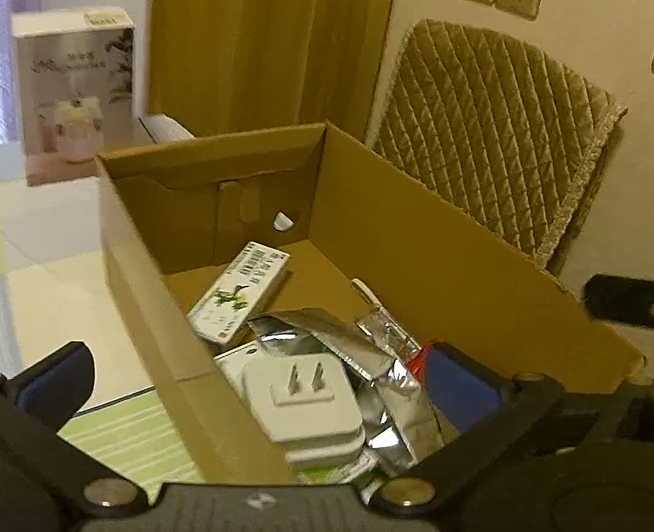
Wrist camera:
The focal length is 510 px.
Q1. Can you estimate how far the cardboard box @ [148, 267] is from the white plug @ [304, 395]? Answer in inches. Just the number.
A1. 3.9

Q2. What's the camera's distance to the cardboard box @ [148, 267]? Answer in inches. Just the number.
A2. 9.7

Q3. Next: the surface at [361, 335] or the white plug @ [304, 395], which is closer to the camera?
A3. white plug @ [304, 395]

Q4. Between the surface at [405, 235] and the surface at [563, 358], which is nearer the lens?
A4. surface at [563, 358]

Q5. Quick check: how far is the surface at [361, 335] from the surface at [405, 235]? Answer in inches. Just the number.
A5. 5.4

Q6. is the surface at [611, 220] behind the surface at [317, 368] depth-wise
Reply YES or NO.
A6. YES

